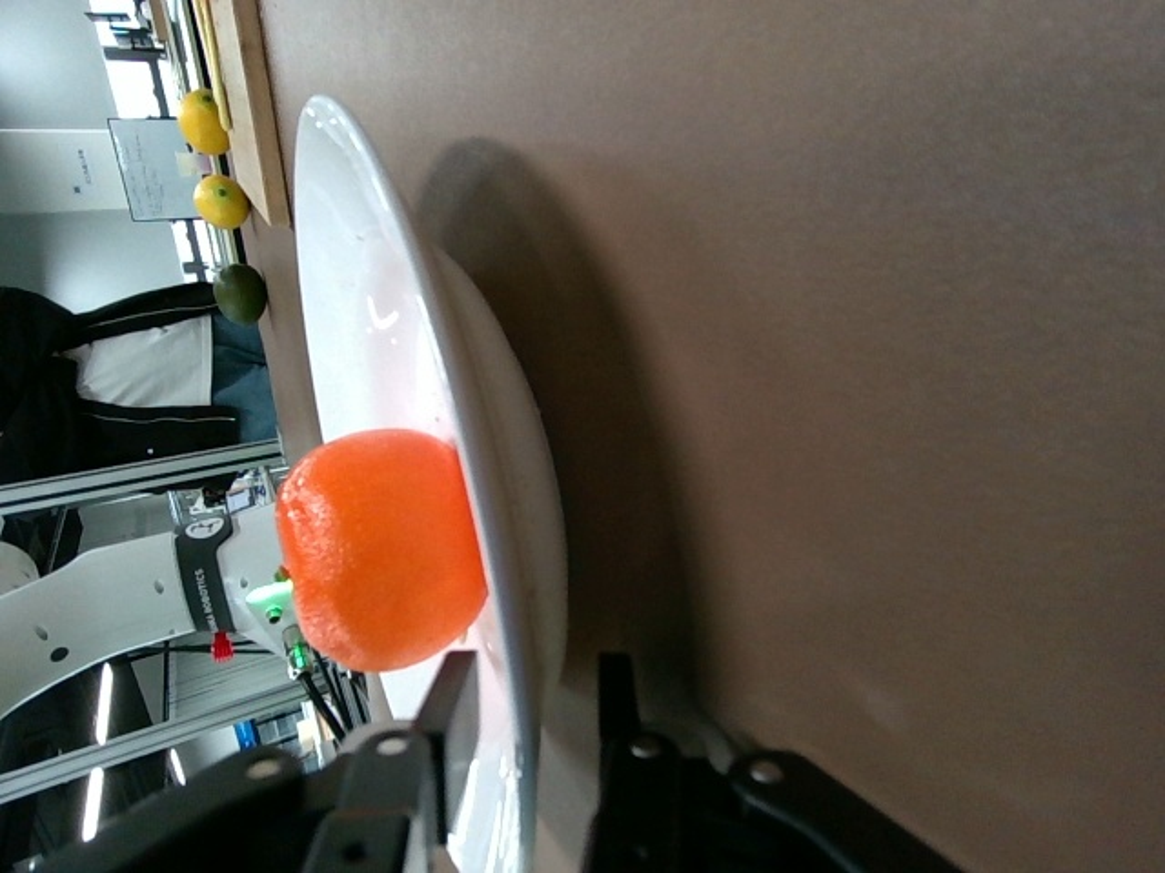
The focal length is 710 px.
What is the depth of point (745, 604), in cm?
11.2
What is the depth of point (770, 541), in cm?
10.4
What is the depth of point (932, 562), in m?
0.079
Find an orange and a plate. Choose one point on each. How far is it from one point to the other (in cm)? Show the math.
Orange: pixel (374, 519), depth ≈ 19.0 cm
Plate: pixel (410, 350), depth ≈ 24.4 cm
Offset in the image plane ≈ 5.3 cm
Depth offset = 24.4 - 19.0 = 5.4 cm
Distance = √(offset in the image plane² + depth offset²) = √(5.3² + 5.4²) = 7.6 cm
